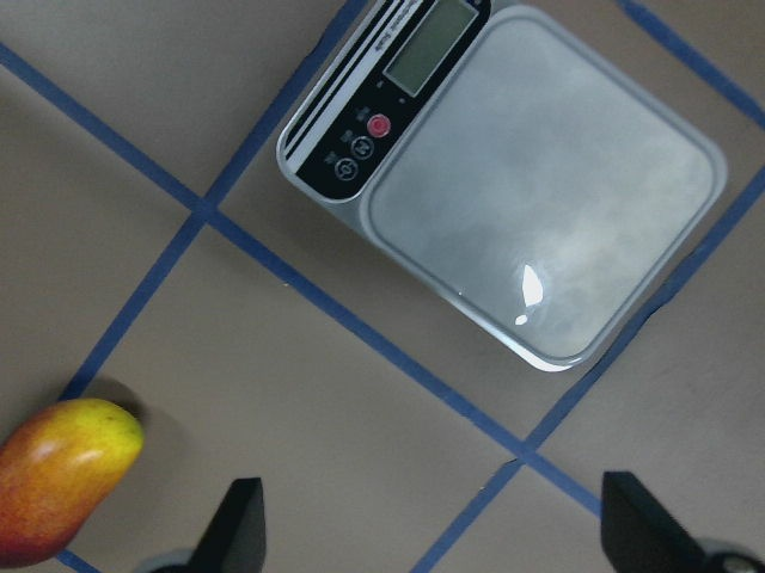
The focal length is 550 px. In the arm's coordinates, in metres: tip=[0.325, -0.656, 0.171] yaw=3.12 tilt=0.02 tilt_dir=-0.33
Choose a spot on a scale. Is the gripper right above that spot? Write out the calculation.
Scale: pixel (466, 134)
Where the gripper would land: (414, 353)
Offset right in the picture ≈ 0.028 m
Offset up in the picture ≈ 0.122 m
Picture right, in the arm's axes = (cos(yaw), sin(yaw)) = (cos(3.12), sin(3.12)) = (-1.000, 0.022)
Picture up, in the arm's axes = (-sin(yaw), cos(yaw)) = (-0.022, -1.000)
Move = offset right * picture right + offset up * picture up = 0.028 * (-1.000, 0.022) + 0.122 * (-0.022, -1.000) = (-0.031, -0.121) m
New position = tip + move = (0.325, -0.656) + (-0.031, -0.121) = (0.294, -0.777) m
Distance to move = sqrt((-0.031)^2 + (-0.121)^2) = 0.125 m
Lined up (within 0.02 m)? 0.125 >= 0.02, so no
